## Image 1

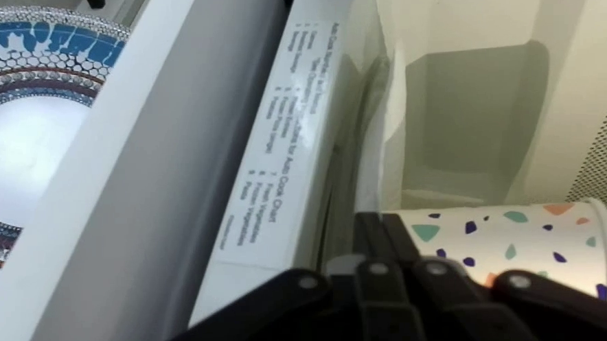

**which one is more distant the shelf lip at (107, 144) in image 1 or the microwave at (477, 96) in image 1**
microwave

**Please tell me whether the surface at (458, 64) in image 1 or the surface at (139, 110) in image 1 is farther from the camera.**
surface at (458, 64) in image 1

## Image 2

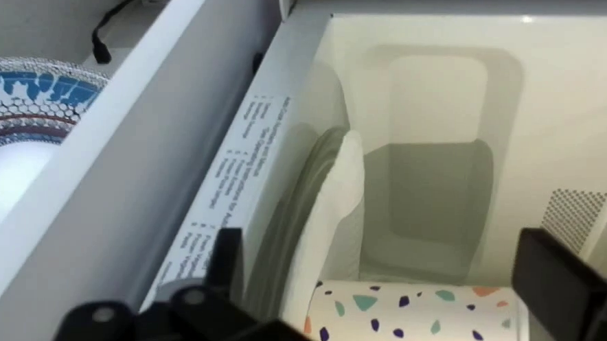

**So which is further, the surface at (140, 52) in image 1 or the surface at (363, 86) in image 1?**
surface at (363, 86) in image 1

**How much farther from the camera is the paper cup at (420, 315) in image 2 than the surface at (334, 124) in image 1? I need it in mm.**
50

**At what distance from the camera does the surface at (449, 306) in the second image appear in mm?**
266

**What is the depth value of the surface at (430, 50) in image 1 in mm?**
356

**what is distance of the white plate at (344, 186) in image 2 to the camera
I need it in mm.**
307

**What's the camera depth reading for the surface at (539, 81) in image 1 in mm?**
350

